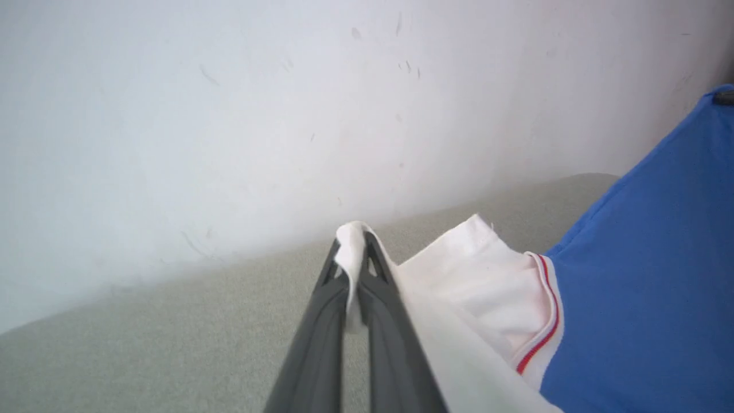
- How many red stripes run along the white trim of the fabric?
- There is one red stripe along the trim.
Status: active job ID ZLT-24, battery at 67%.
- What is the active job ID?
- The active job ID is ZLT-24.
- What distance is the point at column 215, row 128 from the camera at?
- Around 0.387 meters.
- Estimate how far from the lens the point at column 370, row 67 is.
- Around 0.398 meters.
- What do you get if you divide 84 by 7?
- It's 12.
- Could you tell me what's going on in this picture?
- A dark gripper is holding up a piece of white cloth that joins a blue section with a striped trim. Behind it are a grey-green surface and a pale wall with some scuff marks.
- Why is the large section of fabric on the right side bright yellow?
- The large section of fabric on the right is actually blue, not yellow.
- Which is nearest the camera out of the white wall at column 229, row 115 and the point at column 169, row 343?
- The point at column 169, row 343.
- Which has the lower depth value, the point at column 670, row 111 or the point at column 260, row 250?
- The point at column 260, row 250.
